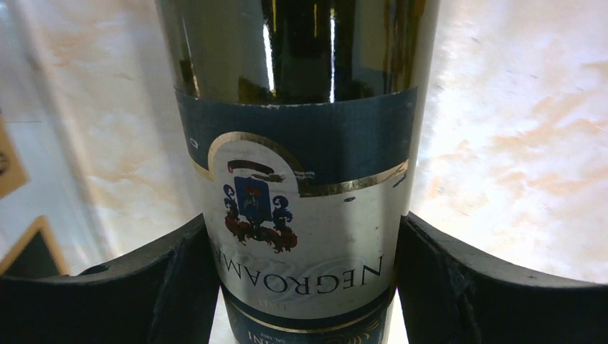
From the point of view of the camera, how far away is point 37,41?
0.127m

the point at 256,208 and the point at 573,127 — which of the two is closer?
the point at 256,208

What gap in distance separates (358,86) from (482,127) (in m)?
0.102

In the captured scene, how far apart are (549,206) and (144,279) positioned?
0.639 ft

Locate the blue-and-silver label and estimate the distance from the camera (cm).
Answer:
(301,236), 8.4 cm

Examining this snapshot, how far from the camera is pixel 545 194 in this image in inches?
6.43

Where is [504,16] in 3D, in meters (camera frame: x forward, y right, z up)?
(0.122, 0.078, 0.062)

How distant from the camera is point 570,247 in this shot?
0.181 meters

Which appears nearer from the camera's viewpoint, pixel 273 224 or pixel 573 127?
pixel 273 224

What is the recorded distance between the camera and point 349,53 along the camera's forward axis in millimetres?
68

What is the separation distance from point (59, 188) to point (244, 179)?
118mm

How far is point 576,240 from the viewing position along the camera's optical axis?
0.179 meters

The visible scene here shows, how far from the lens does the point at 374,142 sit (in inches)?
3.05

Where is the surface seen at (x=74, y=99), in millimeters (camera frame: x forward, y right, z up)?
(139, -106, 33)

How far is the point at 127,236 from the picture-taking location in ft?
0.580

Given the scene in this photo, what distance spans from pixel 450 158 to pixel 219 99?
12.2cm

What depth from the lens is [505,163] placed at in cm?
15.4

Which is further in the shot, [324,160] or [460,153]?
[460,153]
